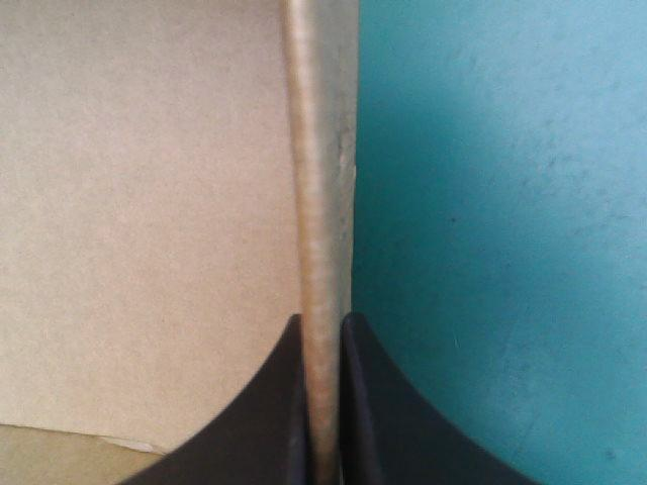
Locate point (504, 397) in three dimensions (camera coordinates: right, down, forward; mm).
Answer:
(83, 81, 228)

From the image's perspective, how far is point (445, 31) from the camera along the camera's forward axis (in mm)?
231

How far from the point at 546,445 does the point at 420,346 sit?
67mm

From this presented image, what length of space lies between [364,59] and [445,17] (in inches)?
1.64

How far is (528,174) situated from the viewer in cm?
22.0

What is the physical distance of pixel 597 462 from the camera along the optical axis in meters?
0.213

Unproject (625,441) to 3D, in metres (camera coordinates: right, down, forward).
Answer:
(0.126, 0.092, 0.208)

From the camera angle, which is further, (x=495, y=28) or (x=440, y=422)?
(x=495, y=28)

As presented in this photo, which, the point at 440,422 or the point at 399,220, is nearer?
the point at 440,422

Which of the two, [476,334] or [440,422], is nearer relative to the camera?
[440,422]

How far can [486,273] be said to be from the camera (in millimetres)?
229

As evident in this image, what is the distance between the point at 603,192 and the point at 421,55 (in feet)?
0.328

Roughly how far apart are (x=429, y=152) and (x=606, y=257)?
0.087 metres

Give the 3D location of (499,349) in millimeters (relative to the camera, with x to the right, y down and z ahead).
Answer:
(81, 59, 228)

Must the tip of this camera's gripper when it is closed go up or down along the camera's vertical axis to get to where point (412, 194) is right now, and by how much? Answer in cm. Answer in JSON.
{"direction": "up", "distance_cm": 4.4}

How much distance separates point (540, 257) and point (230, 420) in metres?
0.181

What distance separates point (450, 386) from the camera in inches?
9.34

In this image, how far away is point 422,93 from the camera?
23.7 centimetres

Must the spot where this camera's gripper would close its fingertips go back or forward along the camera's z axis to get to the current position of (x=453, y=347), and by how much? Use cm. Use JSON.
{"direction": "forward", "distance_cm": 11.4}

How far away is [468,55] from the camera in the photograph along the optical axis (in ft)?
0.745

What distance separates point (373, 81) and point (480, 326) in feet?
0.419

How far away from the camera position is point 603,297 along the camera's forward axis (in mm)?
210

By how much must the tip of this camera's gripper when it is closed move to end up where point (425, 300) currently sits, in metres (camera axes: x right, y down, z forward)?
(0.048, 0.007, 0.118)

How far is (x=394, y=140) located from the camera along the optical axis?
0.243 metres

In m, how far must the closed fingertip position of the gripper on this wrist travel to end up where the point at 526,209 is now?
0.137
